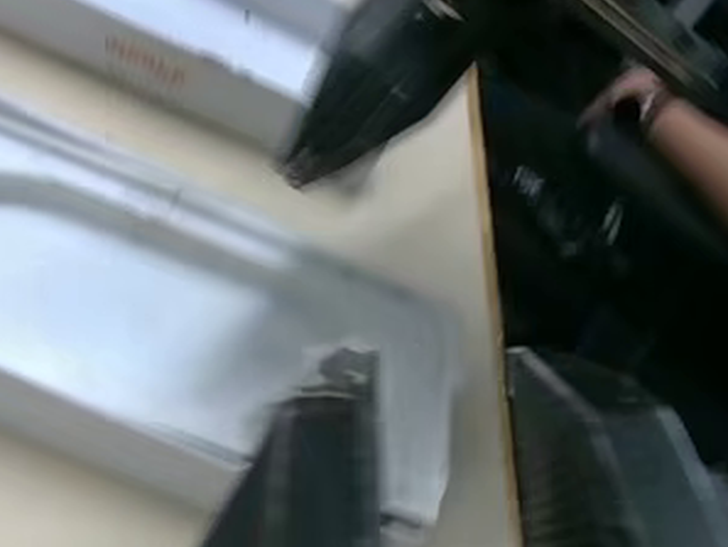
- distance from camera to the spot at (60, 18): 32 centimeters
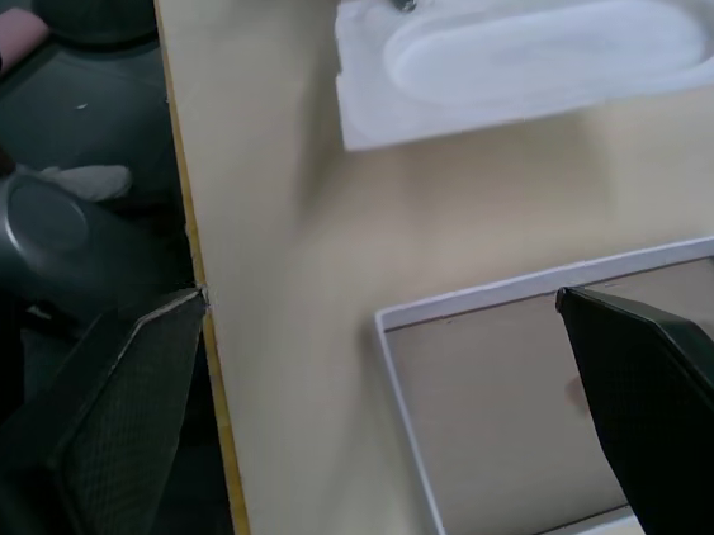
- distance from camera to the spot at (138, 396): 7 centimeters
